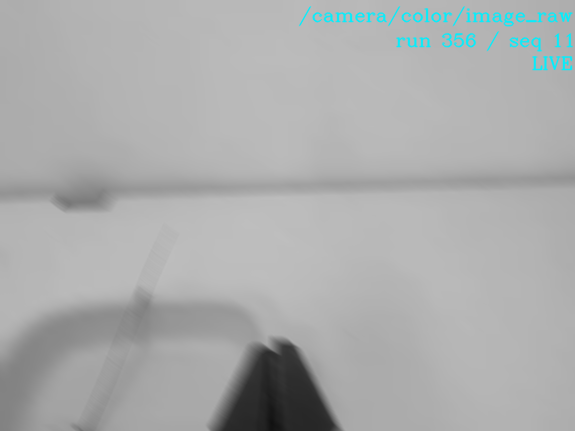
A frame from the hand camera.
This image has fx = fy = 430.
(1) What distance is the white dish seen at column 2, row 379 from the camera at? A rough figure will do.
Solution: 0.28 m
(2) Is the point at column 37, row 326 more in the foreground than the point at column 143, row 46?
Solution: yes
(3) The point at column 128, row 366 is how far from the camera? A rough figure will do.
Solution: 0.33 m
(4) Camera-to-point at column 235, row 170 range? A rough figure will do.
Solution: 0.59 m
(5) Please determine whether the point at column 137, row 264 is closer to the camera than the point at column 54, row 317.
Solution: no
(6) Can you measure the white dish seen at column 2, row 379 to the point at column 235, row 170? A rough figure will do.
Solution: 0.38 m
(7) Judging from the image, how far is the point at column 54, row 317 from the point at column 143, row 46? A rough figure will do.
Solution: 0.33 m
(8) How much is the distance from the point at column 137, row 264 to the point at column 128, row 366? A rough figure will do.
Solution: 0.14 m
